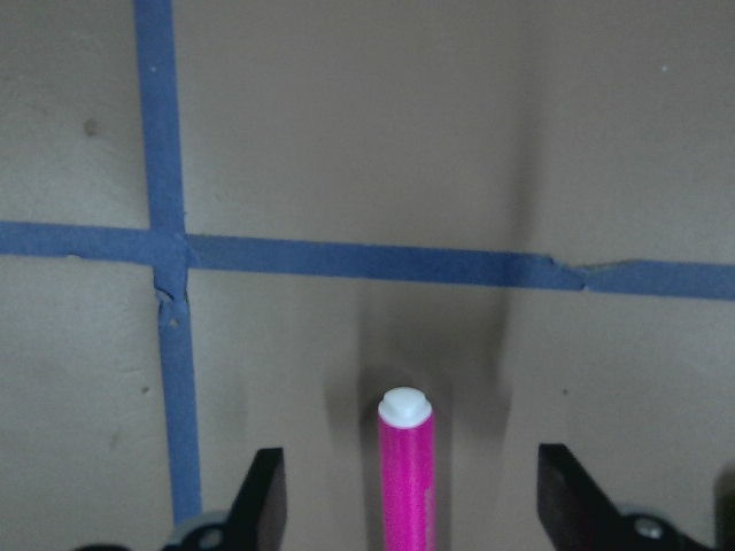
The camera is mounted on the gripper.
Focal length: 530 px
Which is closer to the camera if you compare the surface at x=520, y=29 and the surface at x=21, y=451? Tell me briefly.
The surface at x=520, y=29.
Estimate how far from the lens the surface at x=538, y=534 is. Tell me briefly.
17 centimeters or so.
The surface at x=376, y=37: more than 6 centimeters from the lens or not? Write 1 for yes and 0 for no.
1
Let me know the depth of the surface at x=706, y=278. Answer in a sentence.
I'd say 14 centimeters.
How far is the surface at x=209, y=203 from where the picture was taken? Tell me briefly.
About 15 centimeters from the camera.
